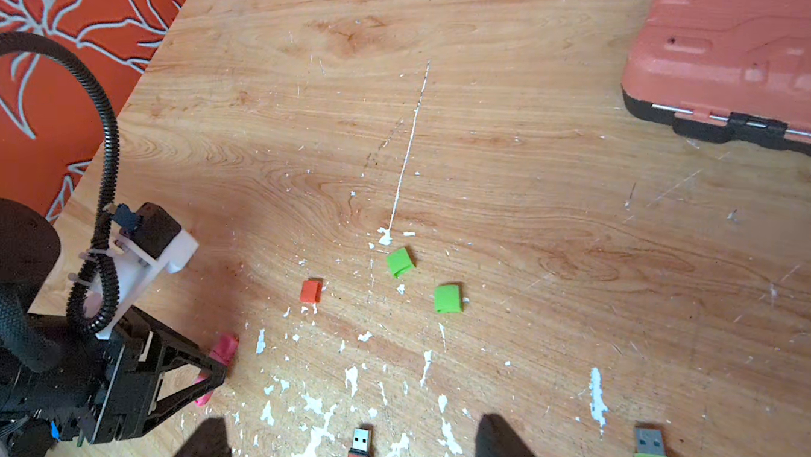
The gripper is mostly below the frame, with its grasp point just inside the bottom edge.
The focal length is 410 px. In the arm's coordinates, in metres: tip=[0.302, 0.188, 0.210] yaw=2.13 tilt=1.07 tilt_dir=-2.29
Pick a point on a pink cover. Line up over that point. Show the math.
Pink cover: at (793, 28)
Going straight down, the gripper lands at: (507, 455)
Gap right in the image ≈ 0.188 m
Gap up in the image ≈ 0.180 m
Image right, in the arm's axes = (cos(yaw), sin(yaw)) = (cos(2.13), sin(2.13)) = (-0.531, 0.848)
Image up, in the arm's axes = (-sin(yaw), cos(yaw)) = (-0.848, -0.531)
Move = gap right · image right + gap up · image up = 0.188 · (-0.531, 0.848) + 0.180 · (-0.848, -0.531) = (-0.252, 0.064) m
New position = tip + move = (0.302, 0.188) + (-0.252, 0.064) = (0.050, 0.252) m
Length of the move = √((-0.252)² + 0.064²) = 0.260 m
Already lined up (within 0.02 m)? 0.260 ≥ 0.02, so no
